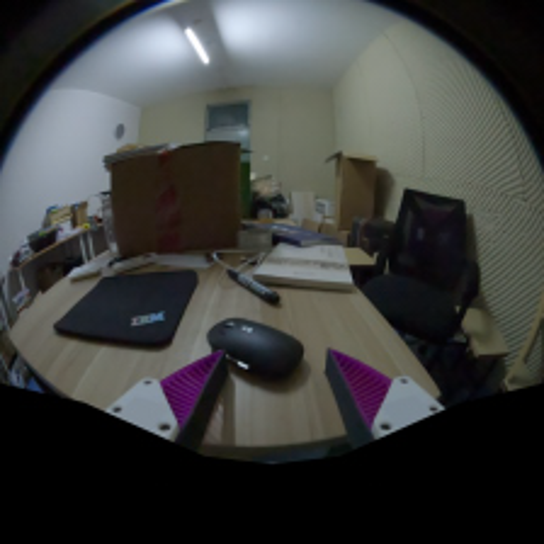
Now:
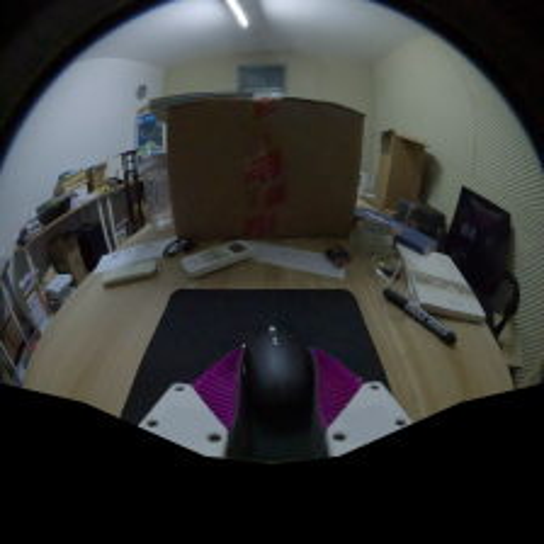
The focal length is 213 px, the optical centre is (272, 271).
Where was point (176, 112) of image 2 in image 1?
[117, 167]
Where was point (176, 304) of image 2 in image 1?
[100, 284]
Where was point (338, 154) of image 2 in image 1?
[217, 180]
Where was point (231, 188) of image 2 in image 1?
[148, 216]
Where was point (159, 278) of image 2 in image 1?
[99, 275]
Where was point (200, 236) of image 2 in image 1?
[132, 253]
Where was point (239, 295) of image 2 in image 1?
[132, 277]
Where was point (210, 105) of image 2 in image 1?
[133, 160]
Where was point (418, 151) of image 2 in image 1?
[369, 168]
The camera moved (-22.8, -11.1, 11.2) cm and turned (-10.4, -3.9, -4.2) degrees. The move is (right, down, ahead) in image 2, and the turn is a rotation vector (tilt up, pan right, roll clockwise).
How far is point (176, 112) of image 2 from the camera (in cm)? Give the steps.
In image 1: (117, 167)
Lens distortion: too large to triangulate
Depth by eye ≈ 29.6 cm
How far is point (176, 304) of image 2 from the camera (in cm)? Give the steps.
In image 1: (100, 284)
Lens distortion: too large to triangulate
Depth by eye ≈ 26.7 cm
